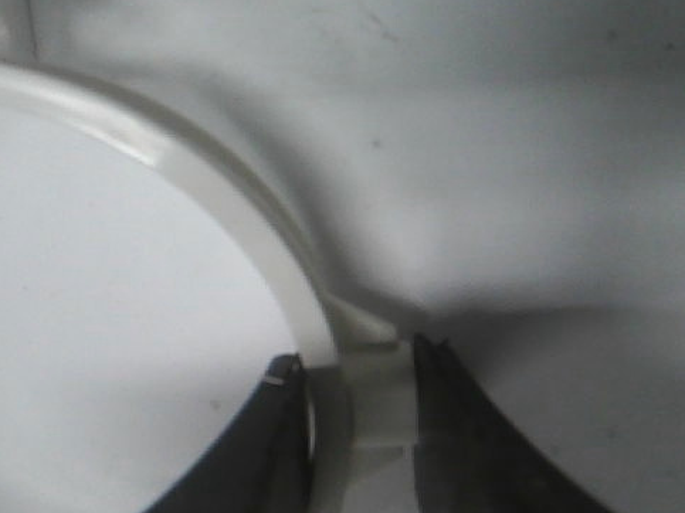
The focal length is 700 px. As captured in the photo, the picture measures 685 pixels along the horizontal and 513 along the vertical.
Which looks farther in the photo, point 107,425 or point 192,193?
point 107,425

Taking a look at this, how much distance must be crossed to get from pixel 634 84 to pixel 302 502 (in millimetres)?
82

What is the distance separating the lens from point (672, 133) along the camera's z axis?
0.367 feet

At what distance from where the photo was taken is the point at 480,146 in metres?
0.12

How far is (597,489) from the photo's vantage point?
0.13m

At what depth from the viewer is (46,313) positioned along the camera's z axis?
147 millimetres

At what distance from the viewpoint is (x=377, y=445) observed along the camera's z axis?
11.1 centimetres

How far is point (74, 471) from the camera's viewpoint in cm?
15.3

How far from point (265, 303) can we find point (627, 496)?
7.3 cm

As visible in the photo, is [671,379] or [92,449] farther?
[92,449]

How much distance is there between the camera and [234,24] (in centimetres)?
12.4

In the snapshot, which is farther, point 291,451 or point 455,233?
point 455,233

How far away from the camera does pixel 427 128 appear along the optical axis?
0.12 metres

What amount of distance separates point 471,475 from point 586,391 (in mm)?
53

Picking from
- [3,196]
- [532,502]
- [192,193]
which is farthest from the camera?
[3,196]

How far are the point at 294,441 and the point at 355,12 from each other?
0.07m

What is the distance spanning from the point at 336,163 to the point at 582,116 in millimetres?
43

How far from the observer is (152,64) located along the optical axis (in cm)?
12.9

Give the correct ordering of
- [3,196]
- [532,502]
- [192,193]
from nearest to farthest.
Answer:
[532,502] < [192,193] < [3,196]

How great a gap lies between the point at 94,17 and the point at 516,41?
7.7 cm

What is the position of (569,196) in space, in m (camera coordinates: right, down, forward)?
(0.038, -0.010, 0.118)

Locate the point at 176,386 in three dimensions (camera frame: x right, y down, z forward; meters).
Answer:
(-0.033, 0.026, 0.143)

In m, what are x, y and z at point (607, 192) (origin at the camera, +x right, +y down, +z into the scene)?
(0.044, -0.011, 0.116)
